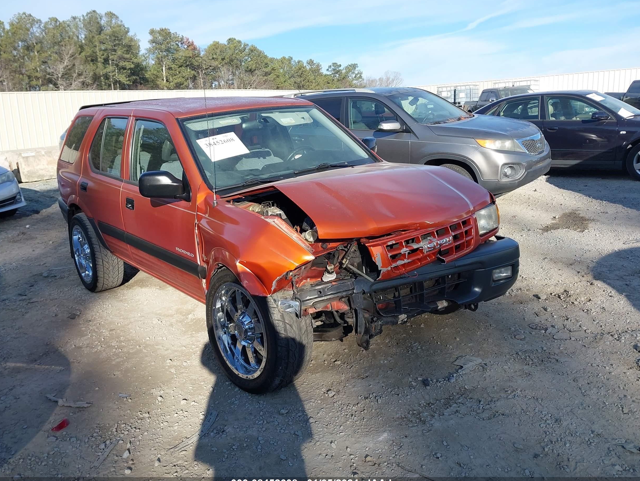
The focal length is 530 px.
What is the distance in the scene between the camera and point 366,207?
3.21 metres

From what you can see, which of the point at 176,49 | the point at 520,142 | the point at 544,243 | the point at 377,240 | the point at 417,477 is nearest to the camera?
the point at 417,477

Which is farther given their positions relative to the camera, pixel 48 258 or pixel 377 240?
pixel 48 258

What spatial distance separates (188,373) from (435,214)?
207 centimetres

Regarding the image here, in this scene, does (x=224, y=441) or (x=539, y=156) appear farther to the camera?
(x=539, y=156)

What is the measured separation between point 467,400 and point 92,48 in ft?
142

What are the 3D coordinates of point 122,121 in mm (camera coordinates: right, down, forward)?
(-1739, -1045, 4669)

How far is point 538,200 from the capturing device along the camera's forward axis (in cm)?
813

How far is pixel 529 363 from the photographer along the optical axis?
11.8 ft

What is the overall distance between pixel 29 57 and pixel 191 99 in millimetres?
37002

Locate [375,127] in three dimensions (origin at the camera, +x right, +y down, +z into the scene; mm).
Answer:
(829, -1670, 7846)

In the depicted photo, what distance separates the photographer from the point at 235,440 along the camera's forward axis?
9.99 ft

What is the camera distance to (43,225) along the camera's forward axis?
866cm

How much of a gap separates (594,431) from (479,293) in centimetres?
103

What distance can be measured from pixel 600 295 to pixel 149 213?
385cm

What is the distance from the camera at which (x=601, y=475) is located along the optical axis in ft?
8.34

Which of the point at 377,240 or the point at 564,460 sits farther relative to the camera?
the point at 377,240

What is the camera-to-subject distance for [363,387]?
11.4 feet

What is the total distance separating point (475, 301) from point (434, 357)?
1.72 feet

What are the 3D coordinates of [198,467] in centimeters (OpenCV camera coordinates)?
(-66, 122, 286)

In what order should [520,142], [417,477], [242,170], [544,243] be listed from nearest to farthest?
1. [417,477]
2. [242,170]
3. [544,243]
4. [520,142]

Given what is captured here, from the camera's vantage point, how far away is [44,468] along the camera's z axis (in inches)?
115

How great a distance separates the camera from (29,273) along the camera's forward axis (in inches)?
247
